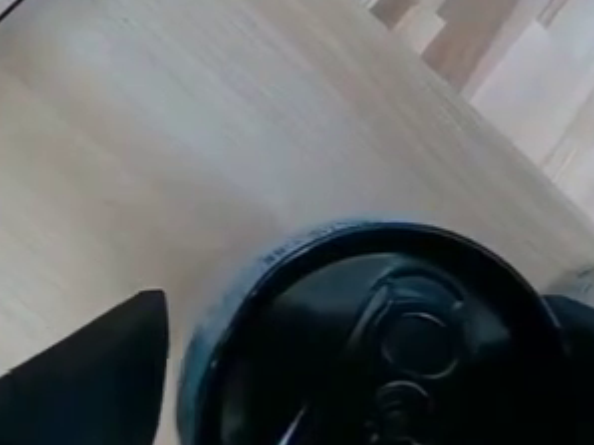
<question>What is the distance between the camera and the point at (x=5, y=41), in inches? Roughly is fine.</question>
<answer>9in, roughly.</answer>
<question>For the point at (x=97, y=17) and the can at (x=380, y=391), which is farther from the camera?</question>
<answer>My answer is the point at (x=97, y=17).</answer>
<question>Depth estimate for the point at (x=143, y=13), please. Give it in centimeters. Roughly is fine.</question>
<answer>About 24cm from the camera.</answer>
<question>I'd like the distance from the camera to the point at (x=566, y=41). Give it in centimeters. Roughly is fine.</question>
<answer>44cm or so.</answer>
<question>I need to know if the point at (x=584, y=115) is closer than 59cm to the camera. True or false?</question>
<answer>True</answer>
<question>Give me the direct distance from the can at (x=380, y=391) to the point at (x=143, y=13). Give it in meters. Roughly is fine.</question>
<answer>~0.19m</answer>
